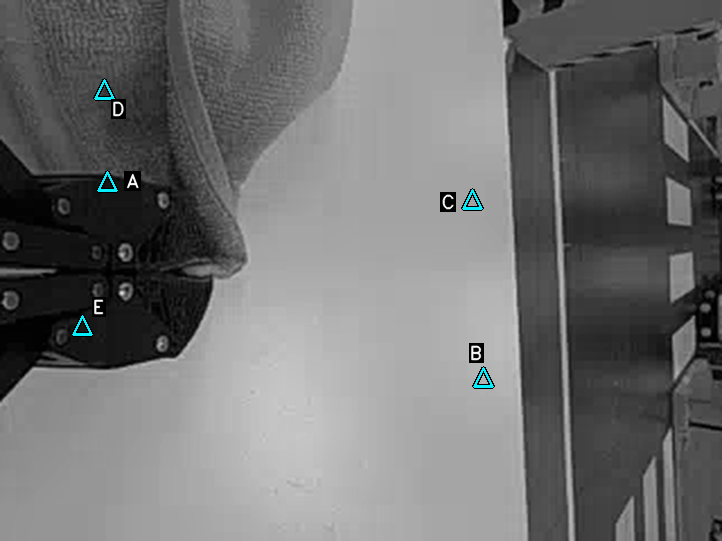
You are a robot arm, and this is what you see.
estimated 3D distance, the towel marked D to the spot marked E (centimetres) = 8.9
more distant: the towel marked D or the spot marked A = towel marked D
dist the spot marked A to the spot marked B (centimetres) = 33.5
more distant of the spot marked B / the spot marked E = spot marked B
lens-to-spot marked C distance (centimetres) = 40.2
